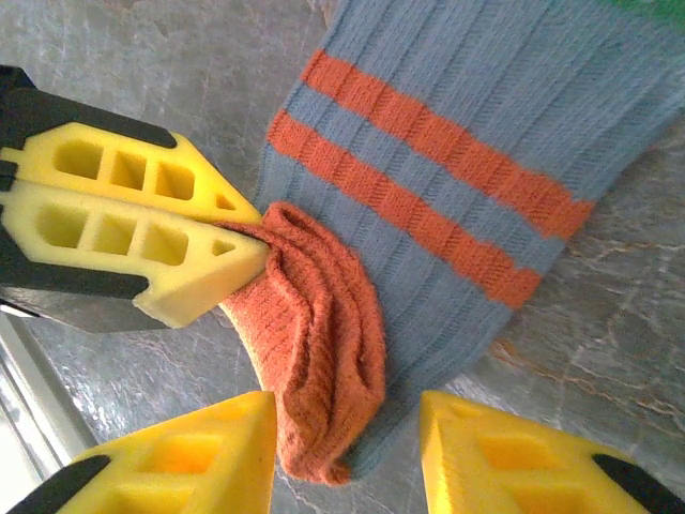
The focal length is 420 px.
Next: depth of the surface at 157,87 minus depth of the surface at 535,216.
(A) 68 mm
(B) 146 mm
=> (A)
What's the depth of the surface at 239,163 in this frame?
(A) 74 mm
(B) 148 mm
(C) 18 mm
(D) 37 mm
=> (B)
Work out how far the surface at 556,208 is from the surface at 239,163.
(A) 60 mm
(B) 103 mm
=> (B)
